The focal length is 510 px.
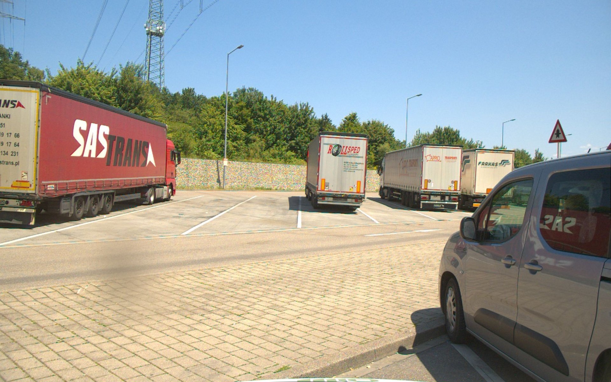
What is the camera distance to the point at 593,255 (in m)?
3.00

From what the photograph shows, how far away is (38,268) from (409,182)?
95.2 ft

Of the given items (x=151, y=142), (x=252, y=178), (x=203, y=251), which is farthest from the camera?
(x=252, y=178)

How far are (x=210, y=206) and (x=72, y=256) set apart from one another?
54.6ft

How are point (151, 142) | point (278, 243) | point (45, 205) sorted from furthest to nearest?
point (151, 142) > point (45, 205) > point (278, 243)

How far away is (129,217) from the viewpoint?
64.5 ft

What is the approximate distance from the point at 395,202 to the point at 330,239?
25.5 meters

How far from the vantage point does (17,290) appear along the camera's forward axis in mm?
6225

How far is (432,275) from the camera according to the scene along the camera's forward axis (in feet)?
27.9

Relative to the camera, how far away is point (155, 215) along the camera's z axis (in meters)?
20.8

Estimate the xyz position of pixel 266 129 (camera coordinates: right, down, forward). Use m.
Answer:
(-4.86, -6.19, 56.87)

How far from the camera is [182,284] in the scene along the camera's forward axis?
23.4 ft

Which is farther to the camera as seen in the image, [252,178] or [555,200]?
[252,178]

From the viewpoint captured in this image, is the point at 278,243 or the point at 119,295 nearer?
the point at 119,295

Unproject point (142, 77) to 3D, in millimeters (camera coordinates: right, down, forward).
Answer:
(-15417, -9639, 47147)

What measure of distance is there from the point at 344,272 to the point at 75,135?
39.9 feet

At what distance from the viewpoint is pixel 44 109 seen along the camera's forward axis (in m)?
14.8

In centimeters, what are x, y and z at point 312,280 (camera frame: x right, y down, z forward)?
(2, 131, 763)

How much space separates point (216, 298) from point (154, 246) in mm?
6599

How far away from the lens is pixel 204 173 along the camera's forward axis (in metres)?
47.2

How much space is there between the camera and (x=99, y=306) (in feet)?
18.8

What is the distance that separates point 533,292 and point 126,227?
14.9 metres
